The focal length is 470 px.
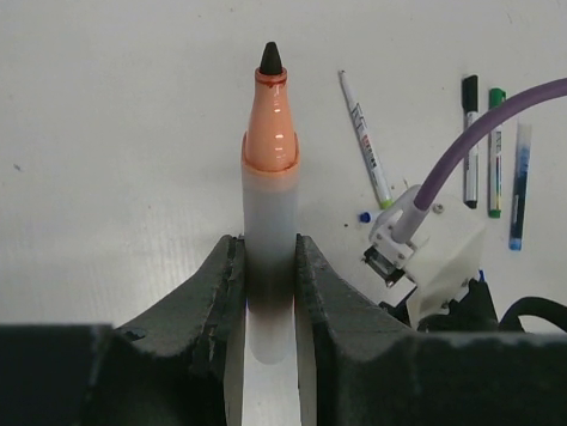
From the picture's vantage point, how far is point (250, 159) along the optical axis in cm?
10.7

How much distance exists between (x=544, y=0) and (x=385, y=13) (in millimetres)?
255

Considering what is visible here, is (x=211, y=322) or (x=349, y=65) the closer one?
(x=211, y=322)

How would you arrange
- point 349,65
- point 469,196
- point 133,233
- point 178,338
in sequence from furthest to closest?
1. point 469,196
2. point 349,65
3. point 133,233
4. point 178,338

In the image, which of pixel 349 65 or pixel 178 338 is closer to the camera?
pixel 178 338

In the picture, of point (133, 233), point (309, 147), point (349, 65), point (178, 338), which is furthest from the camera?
point (349, 65)

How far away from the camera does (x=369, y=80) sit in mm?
436

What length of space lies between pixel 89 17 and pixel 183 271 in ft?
0.655

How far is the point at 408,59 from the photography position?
460mm

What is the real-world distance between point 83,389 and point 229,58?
373mm

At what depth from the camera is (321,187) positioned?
1.314 ft

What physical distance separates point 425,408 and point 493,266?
0.484m

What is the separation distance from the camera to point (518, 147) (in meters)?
0.509

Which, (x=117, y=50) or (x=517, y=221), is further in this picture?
(x=517, y=221)

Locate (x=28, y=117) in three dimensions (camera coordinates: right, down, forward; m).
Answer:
(-0.174, -0.065, 0.310)

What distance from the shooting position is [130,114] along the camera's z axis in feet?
1.114

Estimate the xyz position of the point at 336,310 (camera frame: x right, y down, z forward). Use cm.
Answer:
(1.0, 1.8, 8.8)

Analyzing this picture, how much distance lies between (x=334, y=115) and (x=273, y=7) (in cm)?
10.8

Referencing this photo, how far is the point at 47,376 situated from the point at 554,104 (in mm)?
629

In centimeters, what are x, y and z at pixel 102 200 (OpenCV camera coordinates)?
(-12.7, -0.9, 32.5)

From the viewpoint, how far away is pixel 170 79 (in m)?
0.355

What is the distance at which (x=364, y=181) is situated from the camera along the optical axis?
1.377 feet

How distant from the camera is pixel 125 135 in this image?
13.23 inches
